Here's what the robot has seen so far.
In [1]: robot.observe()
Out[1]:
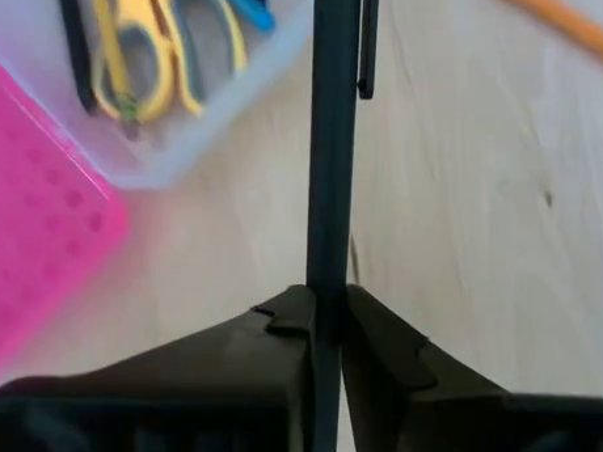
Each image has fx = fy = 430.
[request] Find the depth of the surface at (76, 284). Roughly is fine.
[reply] around 193mm
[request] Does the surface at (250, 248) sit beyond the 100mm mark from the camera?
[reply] yes
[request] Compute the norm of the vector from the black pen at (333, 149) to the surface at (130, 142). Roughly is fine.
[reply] around 135mm
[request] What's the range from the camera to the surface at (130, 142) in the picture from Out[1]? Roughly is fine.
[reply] around 191mm
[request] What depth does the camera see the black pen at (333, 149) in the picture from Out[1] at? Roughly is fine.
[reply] around 89mm
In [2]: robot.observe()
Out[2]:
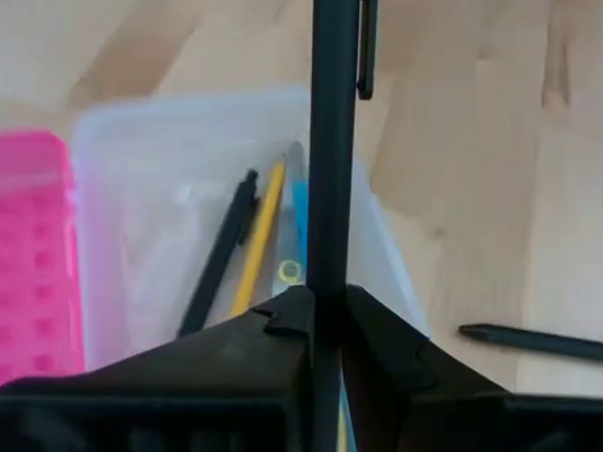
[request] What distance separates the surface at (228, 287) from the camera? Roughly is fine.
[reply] around 197mm
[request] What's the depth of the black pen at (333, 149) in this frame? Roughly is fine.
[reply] around 85mm
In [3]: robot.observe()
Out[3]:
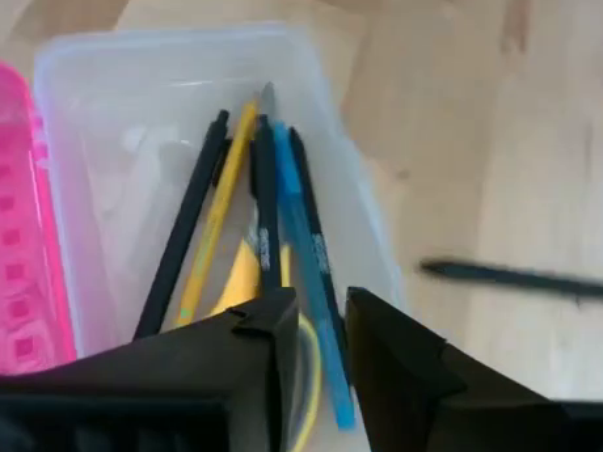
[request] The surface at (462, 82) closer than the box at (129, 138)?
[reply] no
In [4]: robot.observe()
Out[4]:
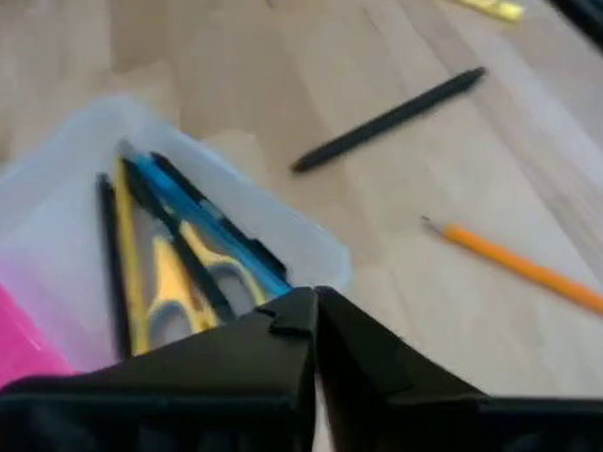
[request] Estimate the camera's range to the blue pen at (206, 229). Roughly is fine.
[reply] around 245mm
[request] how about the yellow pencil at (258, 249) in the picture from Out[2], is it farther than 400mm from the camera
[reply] no
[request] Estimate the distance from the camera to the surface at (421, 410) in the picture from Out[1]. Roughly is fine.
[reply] around 58mm
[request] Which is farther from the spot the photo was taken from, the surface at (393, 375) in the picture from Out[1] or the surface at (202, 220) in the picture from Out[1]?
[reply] the surface at (202, 220) in the picture from Out[1]
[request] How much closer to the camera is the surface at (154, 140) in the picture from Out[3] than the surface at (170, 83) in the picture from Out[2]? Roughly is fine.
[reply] 45mm
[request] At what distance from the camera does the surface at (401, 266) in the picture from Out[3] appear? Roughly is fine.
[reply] around 225mm
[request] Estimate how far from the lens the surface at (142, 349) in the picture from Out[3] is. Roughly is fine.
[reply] around 63mm
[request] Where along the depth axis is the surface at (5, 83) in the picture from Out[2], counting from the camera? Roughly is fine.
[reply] around 241mm
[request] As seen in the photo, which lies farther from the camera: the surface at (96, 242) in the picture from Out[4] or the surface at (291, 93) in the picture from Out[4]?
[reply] the surface at (291, 93) in the picture from Out[4]
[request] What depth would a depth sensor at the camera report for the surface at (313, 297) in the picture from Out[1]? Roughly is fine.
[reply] around 93mm
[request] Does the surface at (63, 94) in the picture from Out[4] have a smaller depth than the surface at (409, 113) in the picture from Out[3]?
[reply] no
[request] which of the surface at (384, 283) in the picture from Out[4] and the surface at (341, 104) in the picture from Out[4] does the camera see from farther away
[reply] the surface at (341, 104) in the picture from Out[4]
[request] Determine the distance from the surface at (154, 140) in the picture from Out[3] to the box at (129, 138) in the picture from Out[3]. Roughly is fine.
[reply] around 12mm
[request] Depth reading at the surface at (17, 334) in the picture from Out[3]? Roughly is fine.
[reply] around 164mm
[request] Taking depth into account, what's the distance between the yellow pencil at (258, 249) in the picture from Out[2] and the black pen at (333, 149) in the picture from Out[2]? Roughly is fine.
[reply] around 124mm
